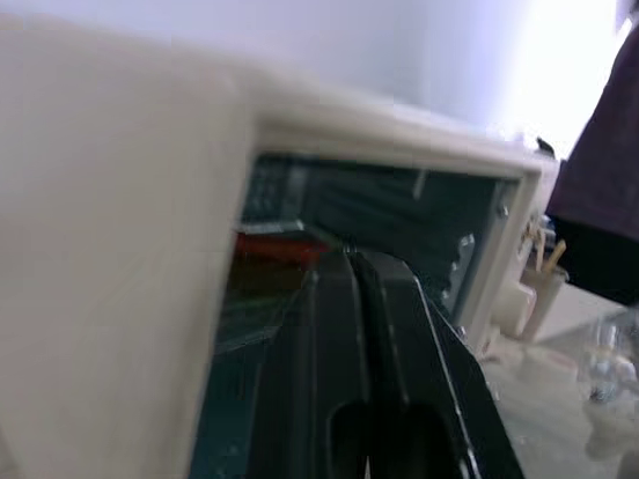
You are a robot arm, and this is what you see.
1. Camera-to-person at (631, 130) range in centimetres?
approximately 93.0 cm
2. Could you estimate how far the surface at (213, 238) is from the camera in centimetres?
approximately 10.5 cm
3. Estimate the real-world distance between the person at (631, 130) and the surface at (212, 116). Use centimetres.
approximately 108.2 cm
4. How far is the surface at (147, 410) from me, looking through this camera in centimetres?
approximately 11.7 cm
